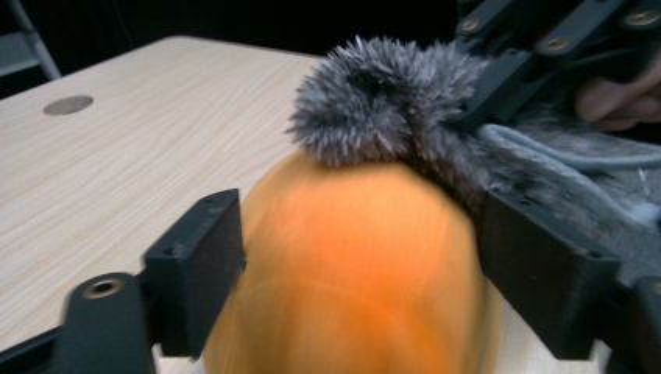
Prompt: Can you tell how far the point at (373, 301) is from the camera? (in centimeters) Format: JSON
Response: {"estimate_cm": 8.5}

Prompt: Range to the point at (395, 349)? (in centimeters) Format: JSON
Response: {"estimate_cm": 8.4}

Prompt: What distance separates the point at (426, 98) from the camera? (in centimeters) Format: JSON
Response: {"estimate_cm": 9.8}

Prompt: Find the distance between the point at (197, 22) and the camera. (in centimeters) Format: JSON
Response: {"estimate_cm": 111.3}

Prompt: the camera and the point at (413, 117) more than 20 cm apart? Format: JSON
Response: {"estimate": false}

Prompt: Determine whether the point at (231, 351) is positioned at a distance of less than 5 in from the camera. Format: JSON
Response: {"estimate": true}

